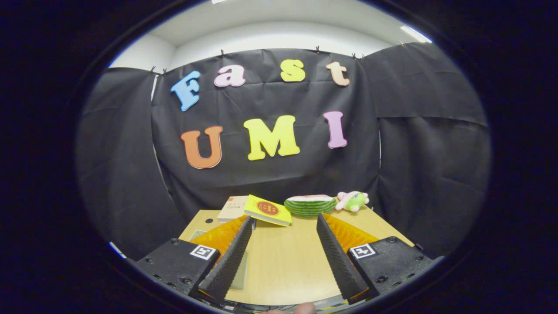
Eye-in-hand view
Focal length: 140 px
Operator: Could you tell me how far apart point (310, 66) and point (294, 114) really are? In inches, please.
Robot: 19.5
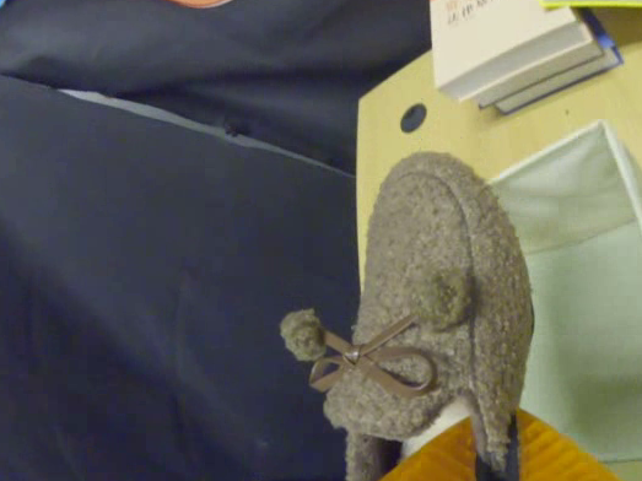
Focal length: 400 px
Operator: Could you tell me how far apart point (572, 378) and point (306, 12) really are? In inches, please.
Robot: 29.7
